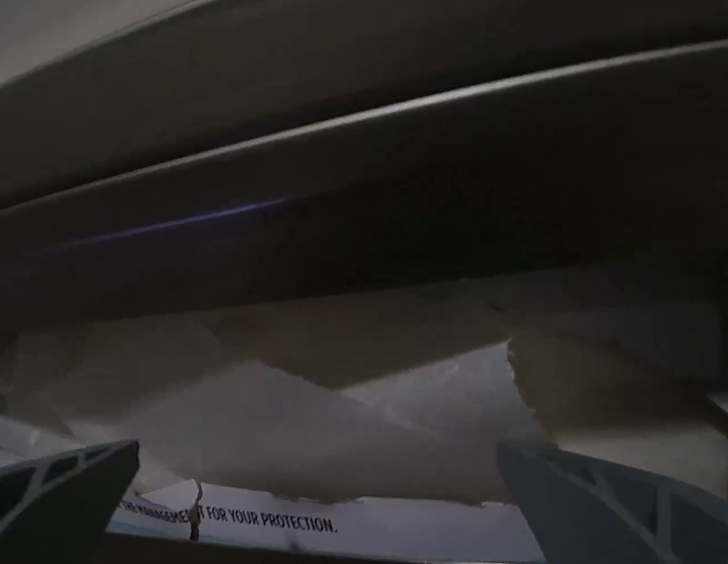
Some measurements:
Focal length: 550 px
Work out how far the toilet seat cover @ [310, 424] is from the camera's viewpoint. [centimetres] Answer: 15.1
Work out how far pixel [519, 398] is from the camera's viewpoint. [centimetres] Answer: 13.8
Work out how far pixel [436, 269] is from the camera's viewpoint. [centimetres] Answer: 10.3
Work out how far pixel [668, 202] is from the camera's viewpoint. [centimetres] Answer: 8.8
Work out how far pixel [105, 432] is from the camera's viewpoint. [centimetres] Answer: 17.7
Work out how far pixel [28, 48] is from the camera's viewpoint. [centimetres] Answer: 11.2
